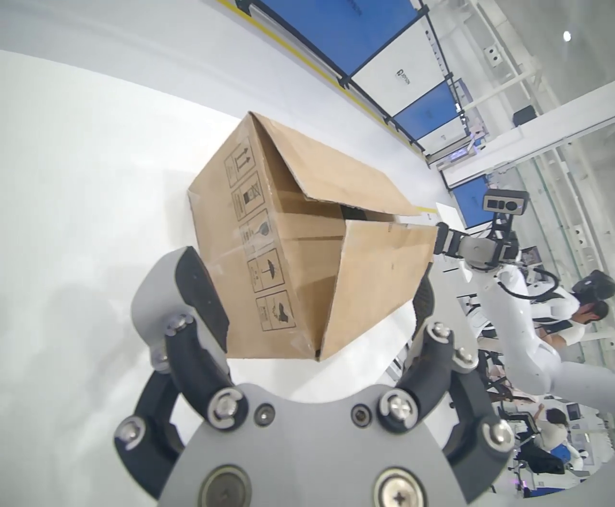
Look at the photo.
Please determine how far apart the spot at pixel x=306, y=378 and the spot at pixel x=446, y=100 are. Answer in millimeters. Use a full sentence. The segment joining the spot at pixel x=306, y=378 and the spot at pixel x=446, y=100 has a length of 4502 mm.
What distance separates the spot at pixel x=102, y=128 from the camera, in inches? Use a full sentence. The estimated depth of the spot at pixel x=102, y=128 from the camera is 10.2 in.
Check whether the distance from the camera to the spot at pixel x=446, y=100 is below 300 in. yep
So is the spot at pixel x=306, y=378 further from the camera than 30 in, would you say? nope
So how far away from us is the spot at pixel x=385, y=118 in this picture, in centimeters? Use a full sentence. Measured from the camera, the spot at pixel x=385, y=118 is 370.8 cm away.
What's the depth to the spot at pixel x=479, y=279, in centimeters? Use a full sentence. The estimated depth of the spot at pixel x=479, y=279 from the camera is 48.5 cm.
